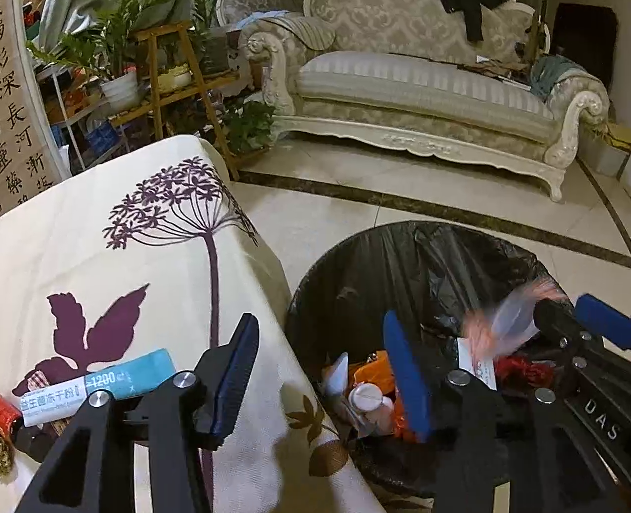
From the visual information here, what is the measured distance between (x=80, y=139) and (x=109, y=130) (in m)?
0.152

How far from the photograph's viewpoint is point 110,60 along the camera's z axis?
78.7 cm

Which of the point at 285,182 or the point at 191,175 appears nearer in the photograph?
the point at 191,175

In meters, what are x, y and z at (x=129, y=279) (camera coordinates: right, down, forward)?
(-0.123, 0.016, 0.175)

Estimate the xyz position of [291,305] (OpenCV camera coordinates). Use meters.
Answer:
(-0.020, 0.041, 0.249)

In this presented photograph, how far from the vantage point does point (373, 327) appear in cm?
31.1

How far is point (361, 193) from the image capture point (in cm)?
128.3

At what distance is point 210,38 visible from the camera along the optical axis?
92.5cm

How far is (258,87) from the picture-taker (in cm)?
235.6

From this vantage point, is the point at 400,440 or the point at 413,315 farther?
the point at 413,315

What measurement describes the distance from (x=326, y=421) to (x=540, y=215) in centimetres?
151.4

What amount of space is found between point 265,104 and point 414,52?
3.234 feet

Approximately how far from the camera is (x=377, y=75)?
3.817 ft

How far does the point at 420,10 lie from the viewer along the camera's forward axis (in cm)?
130.7

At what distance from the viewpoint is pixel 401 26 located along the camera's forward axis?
1.400m

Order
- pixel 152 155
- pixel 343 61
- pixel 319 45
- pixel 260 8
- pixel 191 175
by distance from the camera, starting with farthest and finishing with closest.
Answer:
1. pixel 260 8
2. pixel 319 45
3. pixel 343 61
4. pixel 152 155
5. pixel 191 175

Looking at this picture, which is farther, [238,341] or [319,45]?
[319,45]

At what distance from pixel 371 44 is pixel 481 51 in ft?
2.251

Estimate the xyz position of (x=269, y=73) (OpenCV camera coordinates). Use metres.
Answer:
(-0.236, -0.911, 1.322)

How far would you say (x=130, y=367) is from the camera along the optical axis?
125mm

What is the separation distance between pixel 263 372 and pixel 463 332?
22.2cm

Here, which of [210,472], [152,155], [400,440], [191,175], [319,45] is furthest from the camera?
[319,45]

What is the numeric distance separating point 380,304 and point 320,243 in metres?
0.783
